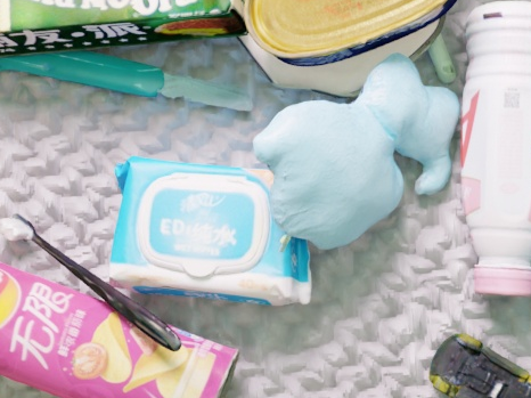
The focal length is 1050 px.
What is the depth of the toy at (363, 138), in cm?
68.6
